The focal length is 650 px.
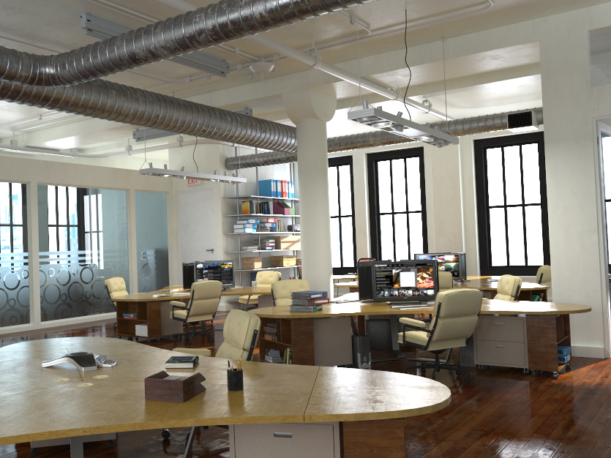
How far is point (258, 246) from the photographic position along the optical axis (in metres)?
15.9

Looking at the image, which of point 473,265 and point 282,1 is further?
point 473,265

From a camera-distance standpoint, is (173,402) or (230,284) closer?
(173,402)

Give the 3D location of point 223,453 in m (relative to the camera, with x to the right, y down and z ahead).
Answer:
(-0.61, 1.68, 4.84)

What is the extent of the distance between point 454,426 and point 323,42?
5876mm

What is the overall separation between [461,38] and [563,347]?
4424 mm

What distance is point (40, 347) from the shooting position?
520cm

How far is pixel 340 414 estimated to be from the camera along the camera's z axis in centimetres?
314

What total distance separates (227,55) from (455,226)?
8.73 meters

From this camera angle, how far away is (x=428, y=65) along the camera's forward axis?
10.1 metres

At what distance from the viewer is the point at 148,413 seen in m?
3.10

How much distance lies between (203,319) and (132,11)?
16.7 feet

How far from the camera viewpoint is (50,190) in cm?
1304

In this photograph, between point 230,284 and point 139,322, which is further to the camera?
point 230,284

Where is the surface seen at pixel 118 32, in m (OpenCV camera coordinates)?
(-2.33, -2.48, 7.89)

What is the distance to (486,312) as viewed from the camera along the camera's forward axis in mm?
7756

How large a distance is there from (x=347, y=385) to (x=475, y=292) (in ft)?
13.0

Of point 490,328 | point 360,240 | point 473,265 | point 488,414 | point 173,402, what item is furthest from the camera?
point 360,240

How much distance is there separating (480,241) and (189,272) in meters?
7.91

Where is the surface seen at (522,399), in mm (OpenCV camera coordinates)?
(2019, 1624, 6708)

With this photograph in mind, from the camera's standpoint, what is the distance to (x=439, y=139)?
30.1 feet

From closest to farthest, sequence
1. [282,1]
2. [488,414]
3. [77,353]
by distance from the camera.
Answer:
[77,353], [282,1], [488,414]

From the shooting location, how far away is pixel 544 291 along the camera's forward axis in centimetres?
1171
